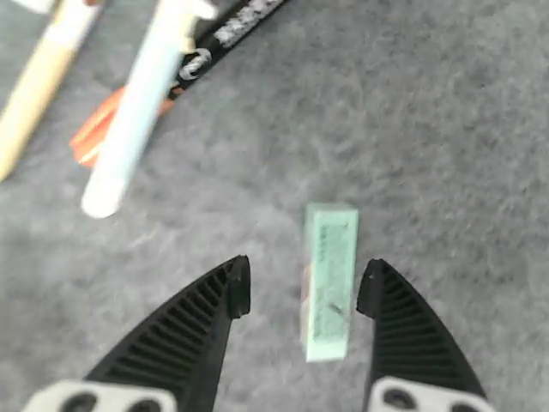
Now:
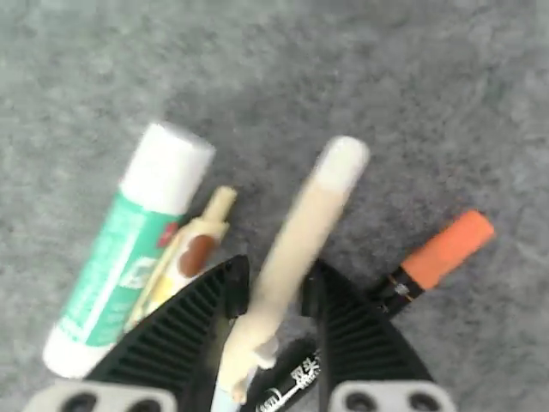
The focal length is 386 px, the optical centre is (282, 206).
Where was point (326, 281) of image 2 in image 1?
on the gripper
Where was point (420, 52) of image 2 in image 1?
out of view
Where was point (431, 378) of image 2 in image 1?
on the gripper
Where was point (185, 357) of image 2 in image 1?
on the gripper
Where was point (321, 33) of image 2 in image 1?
out of view
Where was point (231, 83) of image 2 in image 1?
out of view
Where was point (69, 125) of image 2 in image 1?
out of view
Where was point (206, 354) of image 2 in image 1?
on the gripper
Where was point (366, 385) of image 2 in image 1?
on the gripper
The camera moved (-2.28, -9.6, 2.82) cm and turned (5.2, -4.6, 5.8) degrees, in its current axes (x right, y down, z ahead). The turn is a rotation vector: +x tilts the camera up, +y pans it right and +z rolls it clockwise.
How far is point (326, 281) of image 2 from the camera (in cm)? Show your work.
Same point in image 1: it moves with the camera, so can't triangulate
Estimated depth ≈ 11.3 cm
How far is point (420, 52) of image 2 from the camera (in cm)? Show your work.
Same point in image 1: out of view, so can't triangulate
Estimated depth ≈ 10.8 cm
